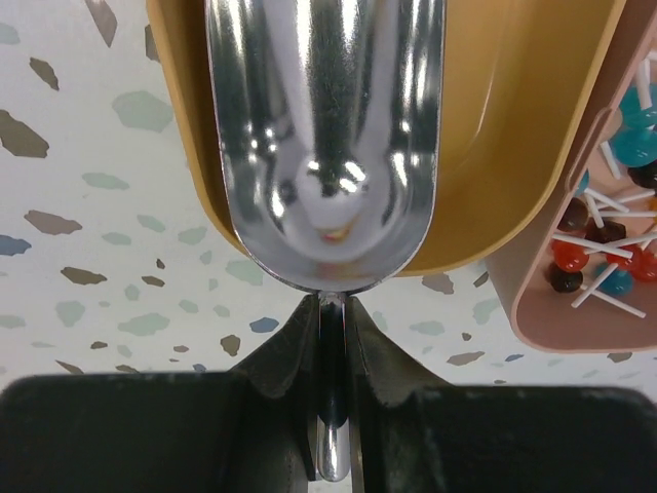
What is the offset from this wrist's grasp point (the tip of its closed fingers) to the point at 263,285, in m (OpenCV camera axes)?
(-0.034, -0.002, 0.048)

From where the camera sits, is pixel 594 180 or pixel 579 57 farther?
pixel 594 180

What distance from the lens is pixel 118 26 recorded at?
0.12 m

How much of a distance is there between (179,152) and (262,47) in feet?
0.21

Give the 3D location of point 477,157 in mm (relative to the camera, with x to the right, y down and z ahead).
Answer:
(52, -35, 149)

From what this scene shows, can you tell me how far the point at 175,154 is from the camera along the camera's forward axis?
0.492ft

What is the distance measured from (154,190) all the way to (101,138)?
0.085 ft

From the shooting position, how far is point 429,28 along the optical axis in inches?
4.11

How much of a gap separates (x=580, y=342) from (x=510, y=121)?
105 millimetres

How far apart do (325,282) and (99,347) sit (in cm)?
16.2

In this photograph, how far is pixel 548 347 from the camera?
0.559 feet

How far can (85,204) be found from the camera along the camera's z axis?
0.16 m

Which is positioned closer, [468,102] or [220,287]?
[468,102]

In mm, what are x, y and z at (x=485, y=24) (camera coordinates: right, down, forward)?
(45, -69, 121)

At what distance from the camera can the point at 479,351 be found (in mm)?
246

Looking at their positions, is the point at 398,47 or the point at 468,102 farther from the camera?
the point at 468,102

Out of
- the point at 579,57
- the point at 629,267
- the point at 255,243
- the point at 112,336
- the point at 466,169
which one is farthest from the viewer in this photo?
the point at 112,336

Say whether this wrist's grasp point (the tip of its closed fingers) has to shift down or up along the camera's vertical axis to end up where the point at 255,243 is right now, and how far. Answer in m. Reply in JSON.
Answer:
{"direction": "up", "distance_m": 0.021}

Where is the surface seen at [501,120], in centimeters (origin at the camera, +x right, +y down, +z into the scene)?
(5.7, -4.6, 13.8)

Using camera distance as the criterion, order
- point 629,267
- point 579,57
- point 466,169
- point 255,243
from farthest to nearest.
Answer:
point 629,267 > point 466,169 > point 255,243 > point 579,57

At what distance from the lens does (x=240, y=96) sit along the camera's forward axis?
0.11 metres

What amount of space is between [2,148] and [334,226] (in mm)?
125

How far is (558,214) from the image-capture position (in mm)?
123

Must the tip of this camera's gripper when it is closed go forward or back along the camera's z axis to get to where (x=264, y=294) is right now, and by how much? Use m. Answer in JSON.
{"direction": "forward", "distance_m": 0.052}

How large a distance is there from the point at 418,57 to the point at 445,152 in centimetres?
4.9

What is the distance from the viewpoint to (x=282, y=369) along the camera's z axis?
79 millimetres

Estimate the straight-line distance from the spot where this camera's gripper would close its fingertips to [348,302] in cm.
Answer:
2.1
